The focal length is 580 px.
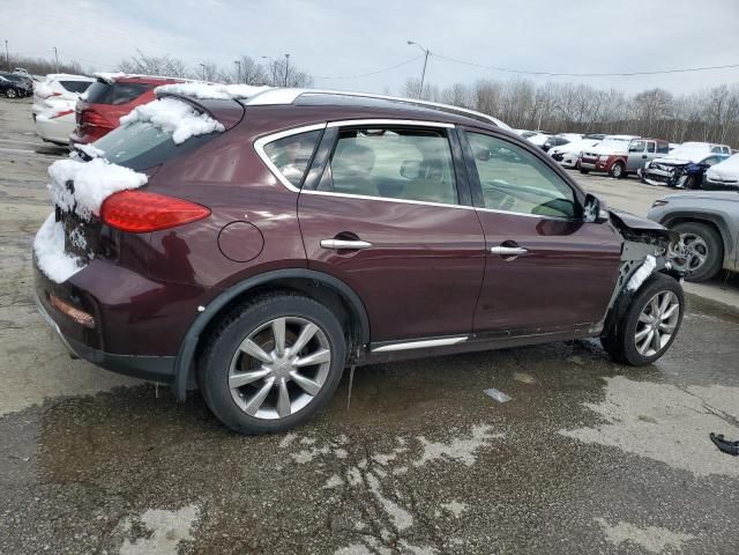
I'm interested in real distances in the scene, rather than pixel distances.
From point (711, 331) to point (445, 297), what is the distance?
12.2ft

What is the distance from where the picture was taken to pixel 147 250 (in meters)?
2.49

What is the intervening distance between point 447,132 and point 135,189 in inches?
68.1

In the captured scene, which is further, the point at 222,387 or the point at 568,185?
the point at 568,185

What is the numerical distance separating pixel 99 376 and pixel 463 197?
7.67 ft

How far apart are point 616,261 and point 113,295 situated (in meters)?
3.14

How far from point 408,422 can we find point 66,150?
1354 cm

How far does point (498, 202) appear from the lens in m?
3.44

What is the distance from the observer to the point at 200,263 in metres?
2.54

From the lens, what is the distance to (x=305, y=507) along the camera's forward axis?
8.05ft

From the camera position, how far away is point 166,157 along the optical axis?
2.70 metres

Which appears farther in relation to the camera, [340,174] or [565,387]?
[565,387]

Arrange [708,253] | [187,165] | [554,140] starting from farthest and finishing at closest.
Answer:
[554,140]
[708,253]
[187,165]

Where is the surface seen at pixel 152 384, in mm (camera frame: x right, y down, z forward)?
(-1240, 612, 3299)

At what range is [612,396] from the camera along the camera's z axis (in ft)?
12.7

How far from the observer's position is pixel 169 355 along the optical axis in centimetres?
261

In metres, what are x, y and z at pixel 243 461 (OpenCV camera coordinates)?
(-0.59, 0.87, 2.71)

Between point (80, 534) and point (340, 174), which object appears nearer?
point (80, 534)

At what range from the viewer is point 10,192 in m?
8.19

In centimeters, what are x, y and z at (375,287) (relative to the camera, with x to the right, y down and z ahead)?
(3, 5, 297)

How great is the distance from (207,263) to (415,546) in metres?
1.47

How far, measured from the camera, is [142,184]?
258 cm

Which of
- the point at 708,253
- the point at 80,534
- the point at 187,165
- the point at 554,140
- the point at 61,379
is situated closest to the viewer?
the point at 80,534
